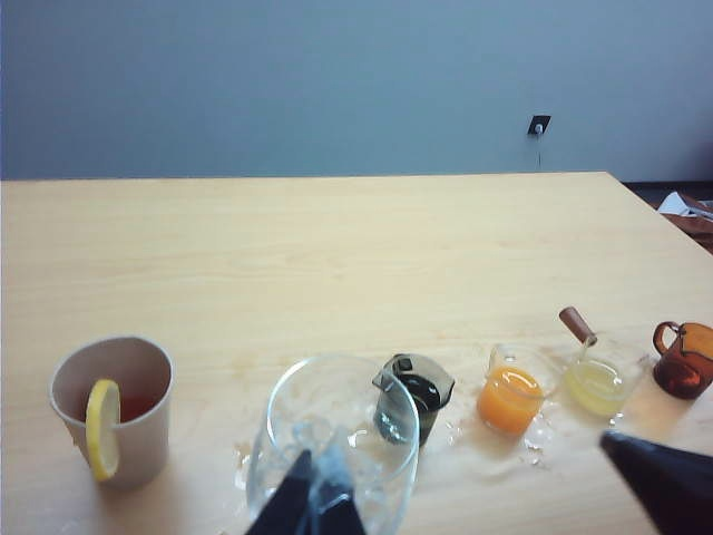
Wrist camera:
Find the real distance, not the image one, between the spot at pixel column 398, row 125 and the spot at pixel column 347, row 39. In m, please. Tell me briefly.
Roughly 0.40 m in a straight line.
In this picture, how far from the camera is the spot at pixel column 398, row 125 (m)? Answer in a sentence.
It's 1.99 m away.
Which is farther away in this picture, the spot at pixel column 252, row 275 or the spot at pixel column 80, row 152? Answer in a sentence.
The farther one is the spot at pixel column 80, row 152.
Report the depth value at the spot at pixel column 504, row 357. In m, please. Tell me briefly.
Roughly 0.53 m.
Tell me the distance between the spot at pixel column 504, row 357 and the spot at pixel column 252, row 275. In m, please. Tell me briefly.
Approximately 0.29 m.
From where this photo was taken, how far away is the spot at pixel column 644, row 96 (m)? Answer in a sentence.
The depth is 2.36 m.
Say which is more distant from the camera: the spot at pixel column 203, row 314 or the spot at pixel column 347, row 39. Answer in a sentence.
The spot at pixel column 347, row 39 is more distant.
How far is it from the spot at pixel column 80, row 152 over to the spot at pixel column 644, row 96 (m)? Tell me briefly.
Just about 2.36 m.
